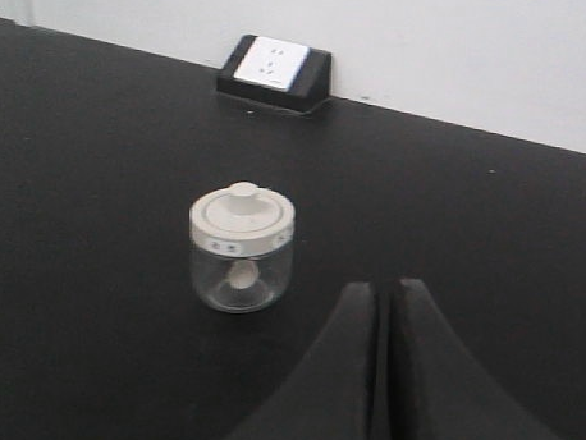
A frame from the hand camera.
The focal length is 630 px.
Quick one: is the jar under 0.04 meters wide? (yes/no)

No

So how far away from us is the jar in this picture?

Roughly 0.48 meters

